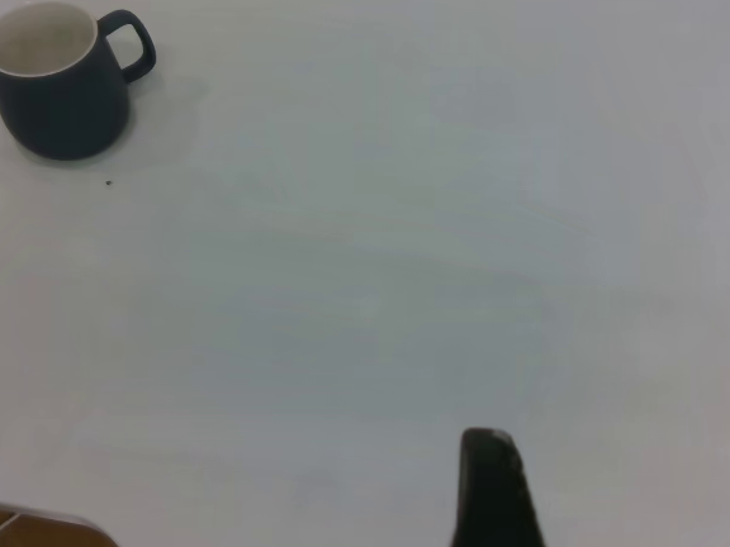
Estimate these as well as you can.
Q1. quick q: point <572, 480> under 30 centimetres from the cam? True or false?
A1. false

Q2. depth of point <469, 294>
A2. Its depth is about 52.5 centimetres.

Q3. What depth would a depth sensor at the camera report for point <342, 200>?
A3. I'd say 56.1 centimetres.

